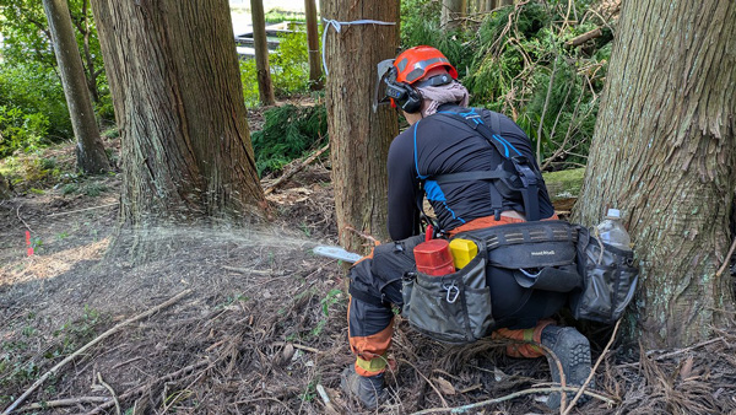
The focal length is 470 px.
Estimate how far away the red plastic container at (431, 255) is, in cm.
203.1
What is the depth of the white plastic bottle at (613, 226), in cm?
224.2
